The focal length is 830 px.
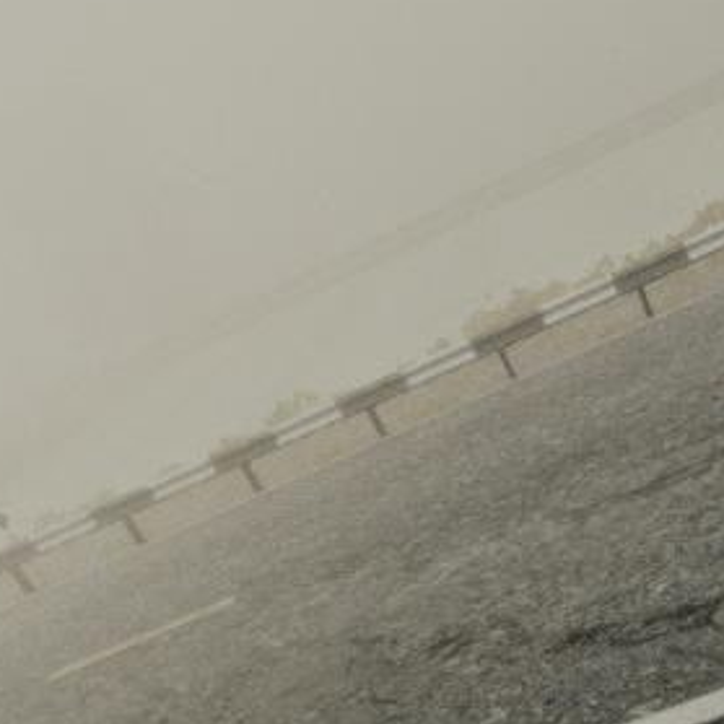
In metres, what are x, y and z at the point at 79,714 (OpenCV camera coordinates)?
(-2.52, 3.23, 7.52)

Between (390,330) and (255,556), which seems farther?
(390,330)

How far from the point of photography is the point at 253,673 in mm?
6630

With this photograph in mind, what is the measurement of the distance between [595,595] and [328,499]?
4986 millimetres

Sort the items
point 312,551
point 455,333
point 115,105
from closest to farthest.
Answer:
point 312,551, point 455,333, point 115,105

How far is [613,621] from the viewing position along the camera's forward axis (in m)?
4.96

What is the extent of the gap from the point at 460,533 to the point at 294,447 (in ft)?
24.1

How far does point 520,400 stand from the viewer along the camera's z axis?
9.94 meters

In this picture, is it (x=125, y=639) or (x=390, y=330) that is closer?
(x=125, y=639)

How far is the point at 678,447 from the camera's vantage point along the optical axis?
6.61 meters

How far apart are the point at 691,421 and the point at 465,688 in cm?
329

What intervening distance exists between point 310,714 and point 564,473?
3060 millimetres

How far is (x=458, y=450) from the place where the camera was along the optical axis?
925cm

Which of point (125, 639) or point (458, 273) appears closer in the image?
point (125, 639)

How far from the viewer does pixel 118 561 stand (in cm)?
1210

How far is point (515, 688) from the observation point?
4851mm

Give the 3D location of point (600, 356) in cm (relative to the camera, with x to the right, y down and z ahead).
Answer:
(299, -2, 1009)

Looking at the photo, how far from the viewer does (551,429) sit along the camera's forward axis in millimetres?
8412

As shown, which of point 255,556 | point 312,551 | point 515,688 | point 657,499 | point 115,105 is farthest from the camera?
point 115,105
